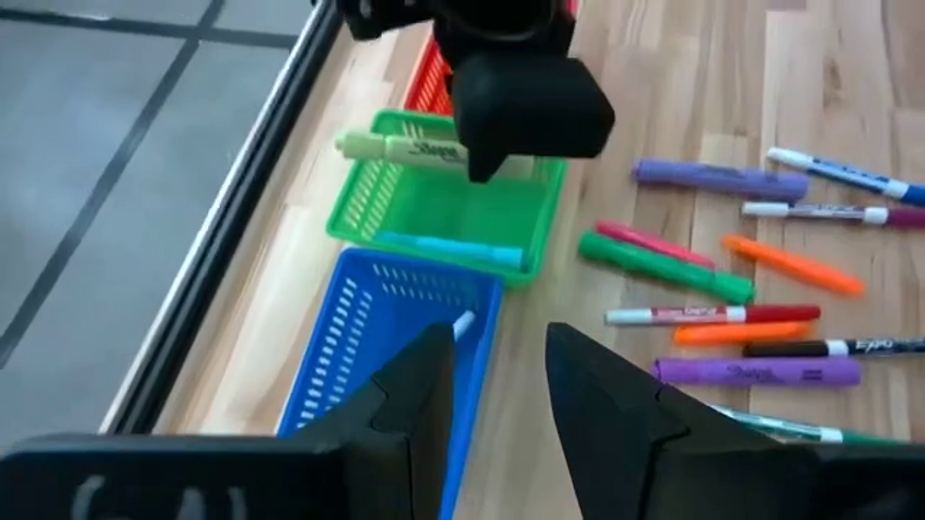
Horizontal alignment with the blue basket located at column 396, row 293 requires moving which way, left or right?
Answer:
Left, as far as I can tell.
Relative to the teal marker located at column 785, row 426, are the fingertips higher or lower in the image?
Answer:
In the image, the fingertips appear higher than the teal marker located at column 785, row 426.
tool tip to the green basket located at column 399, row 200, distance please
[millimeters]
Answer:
approx 304 mm
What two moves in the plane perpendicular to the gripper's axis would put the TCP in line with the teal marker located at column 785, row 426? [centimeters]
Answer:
The gripper should go 18.6 cm right and 13.5 cm down.
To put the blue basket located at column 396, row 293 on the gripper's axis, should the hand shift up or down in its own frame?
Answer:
Move the gripper down.
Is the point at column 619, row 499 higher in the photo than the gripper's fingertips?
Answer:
No.
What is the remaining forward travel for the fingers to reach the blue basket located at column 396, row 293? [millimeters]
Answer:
Something like 232 mm.
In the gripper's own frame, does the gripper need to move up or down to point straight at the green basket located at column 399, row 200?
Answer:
Move the gripper down.
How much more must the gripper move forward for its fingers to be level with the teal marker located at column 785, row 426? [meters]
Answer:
0.138 m in the pointing direction.
